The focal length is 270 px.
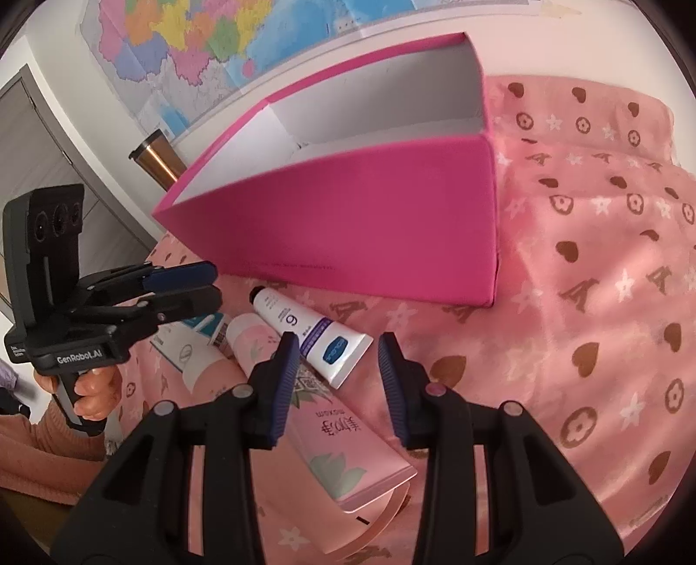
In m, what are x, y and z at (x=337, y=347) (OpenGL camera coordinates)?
(0.000, -0.044, -0.154)

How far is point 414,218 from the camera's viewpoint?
0.100m

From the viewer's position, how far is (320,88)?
283 millimetres

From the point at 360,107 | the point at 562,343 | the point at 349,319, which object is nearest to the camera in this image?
the point at 562,343

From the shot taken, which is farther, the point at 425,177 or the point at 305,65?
the point at 305,65

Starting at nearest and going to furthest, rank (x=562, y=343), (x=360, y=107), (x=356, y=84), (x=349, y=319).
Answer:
(x=562, y=343) → (x=349, y=319) → (x=356, y=84) → (x=360, y=107)

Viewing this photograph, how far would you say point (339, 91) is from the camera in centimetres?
28.0

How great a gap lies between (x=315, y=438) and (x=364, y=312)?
88 millimetres

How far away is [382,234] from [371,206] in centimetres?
1.8

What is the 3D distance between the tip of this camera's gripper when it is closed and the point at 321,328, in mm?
36

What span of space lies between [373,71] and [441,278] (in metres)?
0.259

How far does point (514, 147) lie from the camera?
0.656ft

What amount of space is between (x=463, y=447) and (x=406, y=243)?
86 mm

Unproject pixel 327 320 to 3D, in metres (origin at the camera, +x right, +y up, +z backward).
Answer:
(-0.006, -0.030, -0.167)

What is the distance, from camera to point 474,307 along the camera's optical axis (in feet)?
0.451

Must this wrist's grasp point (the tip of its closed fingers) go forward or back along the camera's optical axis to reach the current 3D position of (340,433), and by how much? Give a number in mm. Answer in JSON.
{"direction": "back", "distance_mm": 24}

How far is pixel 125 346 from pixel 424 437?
137 millimetres

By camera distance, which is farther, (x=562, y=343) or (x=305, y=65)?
(x=305, y=65)

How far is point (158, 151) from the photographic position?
0.398 m

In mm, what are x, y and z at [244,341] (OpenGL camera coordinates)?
(-59, -44, -159)

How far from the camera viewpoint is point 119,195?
3.417 feet

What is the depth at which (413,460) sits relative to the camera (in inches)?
4.04

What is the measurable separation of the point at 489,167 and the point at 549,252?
0.109m

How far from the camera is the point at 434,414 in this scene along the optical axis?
0.224 ft

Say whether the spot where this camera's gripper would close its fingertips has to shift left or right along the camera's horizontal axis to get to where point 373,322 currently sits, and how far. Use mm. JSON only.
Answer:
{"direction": "right", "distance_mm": 21}

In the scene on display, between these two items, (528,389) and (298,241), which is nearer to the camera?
(528,389)

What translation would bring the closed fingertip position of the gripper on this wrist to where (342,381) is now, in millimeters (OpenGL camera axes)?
(1, -27, -18)
